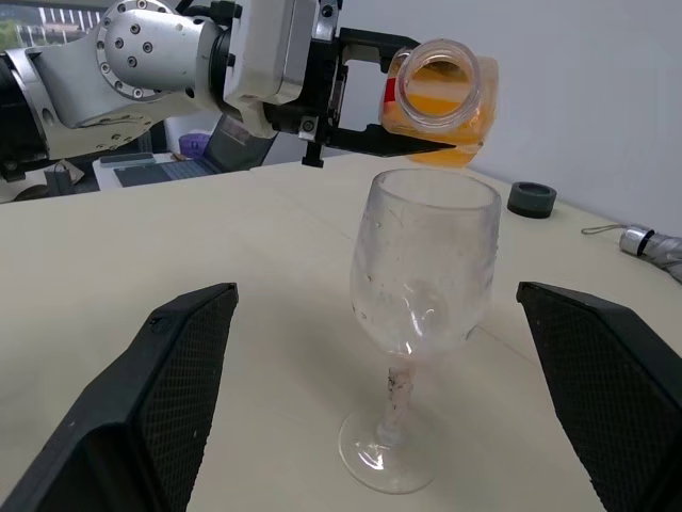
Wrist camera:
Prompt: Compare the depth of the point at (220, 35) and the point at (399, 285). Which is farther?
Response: The point at (220, 35).

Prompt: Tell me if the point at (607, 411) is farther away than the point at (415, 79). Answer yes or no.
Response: No.

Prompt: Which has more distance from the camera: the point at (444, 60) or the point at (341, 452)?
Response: The point at (341, 452).

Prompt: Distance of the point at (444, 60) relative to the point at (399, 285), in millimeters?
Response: About 111 mm.

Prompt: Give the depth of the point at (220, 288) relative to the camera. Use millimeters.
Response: About 97 mm.

